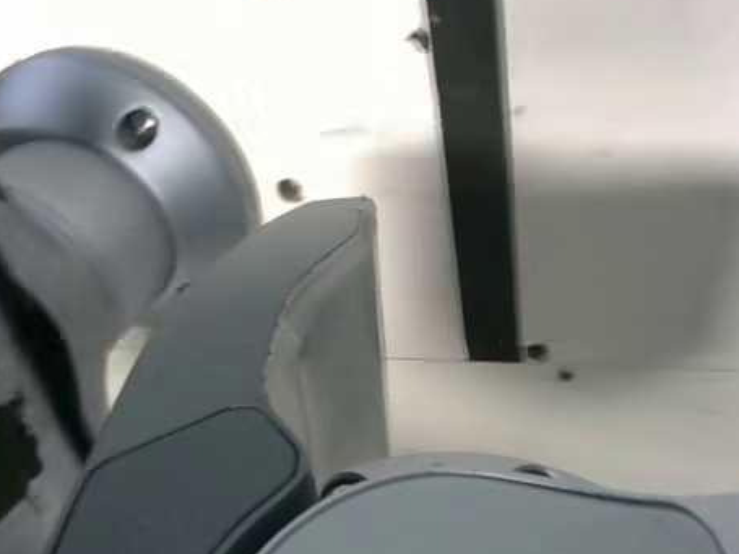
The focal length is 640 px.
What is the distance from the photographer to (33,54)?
20.5 centimetres

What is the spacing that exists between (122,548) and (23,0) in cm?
19.3

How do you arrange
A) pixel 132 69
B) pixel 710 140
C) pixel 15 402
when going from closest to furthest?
pixel 15 402 → pixel 710 140 → pixel 132 69

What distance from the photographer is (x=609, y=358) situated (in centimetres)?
22.2

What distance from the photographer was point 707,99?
0.546 ft

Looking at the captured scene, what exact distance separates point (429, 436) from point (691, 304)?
0.116 metres

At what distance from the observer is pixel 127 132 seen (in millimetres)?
198

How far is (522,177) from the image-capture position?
0.191 meters

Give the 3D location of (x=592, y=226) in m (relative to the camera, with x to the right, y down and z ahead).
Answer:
(0.069, -0.016, 0.195)

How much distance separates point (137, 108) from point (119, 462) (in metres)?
0.151

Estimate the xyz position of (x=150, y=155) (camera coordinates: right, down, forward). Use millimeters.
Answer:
(-70, -39, 200)

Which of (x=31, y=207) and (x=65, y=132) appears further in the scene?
(x=65, y=132)

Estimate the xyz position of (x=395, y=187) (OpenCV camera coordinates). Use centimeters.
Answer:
(0.8, -2.9, 20.3)

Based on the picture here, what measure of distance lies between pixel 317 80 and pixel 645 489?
0.204 m

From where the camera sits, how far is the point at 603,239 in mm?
197

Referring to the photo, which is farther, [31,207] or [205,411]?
[31,207]

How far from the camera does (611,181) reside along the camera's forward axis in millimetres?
185

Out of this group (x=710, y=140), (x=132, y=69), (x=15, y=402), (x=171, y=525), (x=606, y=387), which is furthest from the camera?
(x=606, y=387)

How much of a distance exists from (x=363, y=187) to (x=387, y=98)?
0.103 ft

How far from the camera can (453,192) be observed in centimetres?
19.9

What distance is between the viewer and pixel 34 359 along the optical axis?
15.7cm

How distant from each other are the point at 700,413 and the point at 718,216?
0.081m

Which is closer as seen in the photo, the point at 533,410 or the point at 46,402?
the point at 46,402
